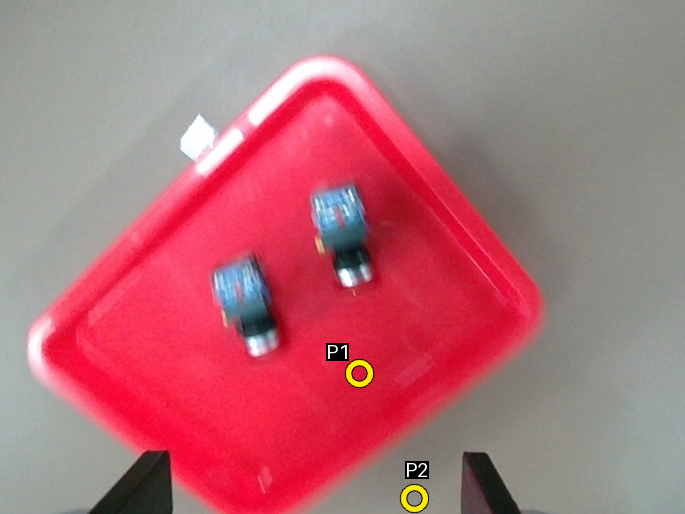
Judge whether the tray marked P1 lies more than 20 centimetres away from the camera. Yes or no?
Yes.
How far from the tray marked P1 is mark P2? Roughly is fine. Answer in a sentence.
The estimated distance from the tray marked P1 to mark P2 is 15 centimetres.
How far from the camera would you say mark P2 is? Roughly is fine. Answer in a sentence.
The scene depth at mark P2 is 45 centimetres.
